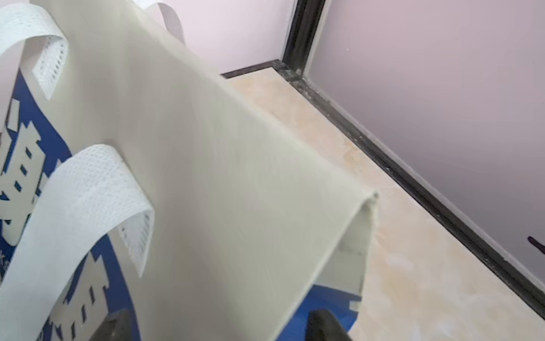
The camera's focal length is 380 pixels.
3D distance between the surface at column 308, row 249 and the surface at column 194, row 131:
3.7 centimetres
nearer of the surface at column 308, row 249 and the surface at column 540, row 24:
the surface at column 308, row 249
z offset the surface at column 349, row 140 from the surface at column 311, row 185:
42.2 centimetres
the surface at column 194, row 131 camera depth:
9.0 centimetres
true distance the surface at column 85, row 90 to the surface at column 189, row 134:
6.2 centimetres
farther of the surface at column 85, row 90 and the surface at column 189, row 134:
the surface at column 85, row 90
